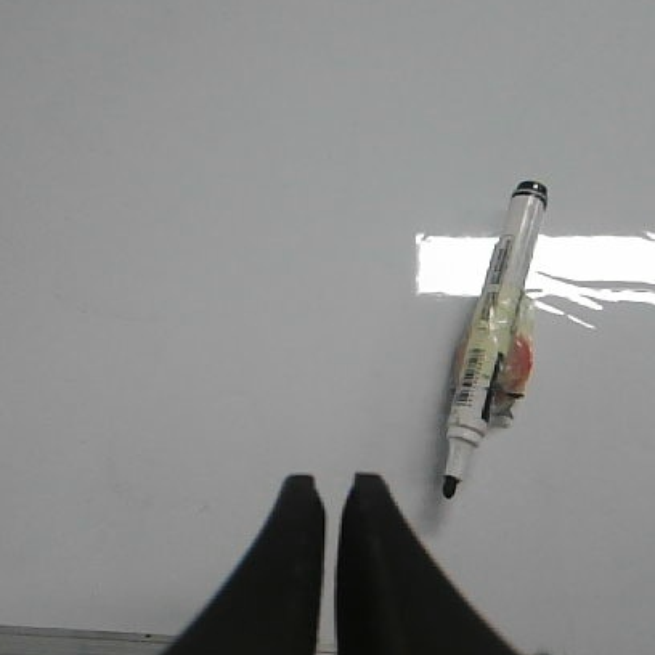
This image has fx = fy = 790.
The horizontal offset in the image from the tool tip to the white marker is 6.4 centimeters right.
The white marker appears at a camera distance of 30.9 centimeters.
